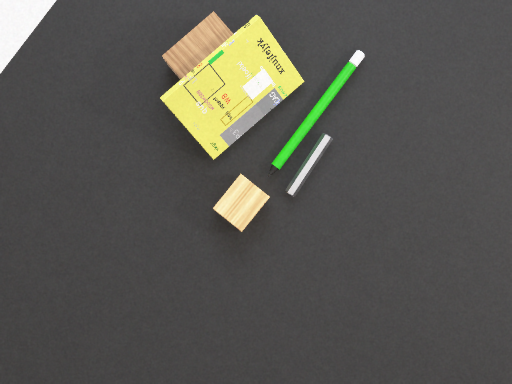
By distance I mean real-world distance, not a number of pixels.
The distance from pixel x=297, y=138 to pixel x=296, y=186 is 3.9 cm.
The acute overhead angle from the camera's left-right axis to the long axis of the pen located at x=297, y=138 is 53 degrees.
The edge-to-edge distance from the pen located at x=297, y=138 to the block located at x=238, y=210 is 1.2 cm.
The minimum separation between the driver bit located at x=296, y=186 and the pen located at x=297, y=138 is 1.0 cm.
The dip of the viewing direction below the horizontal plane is 89 degrees.
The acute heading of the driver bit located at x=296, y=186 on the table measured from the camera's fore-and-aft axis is 33 degrees.
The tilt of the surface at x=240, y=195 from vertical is 90 degrees.
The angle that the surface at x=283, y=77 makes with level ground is 38 degrees.
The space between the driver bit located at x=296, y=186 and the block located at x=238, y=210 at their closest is 1.4 cm.
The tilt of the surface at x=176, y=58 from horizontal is 0 degrees.
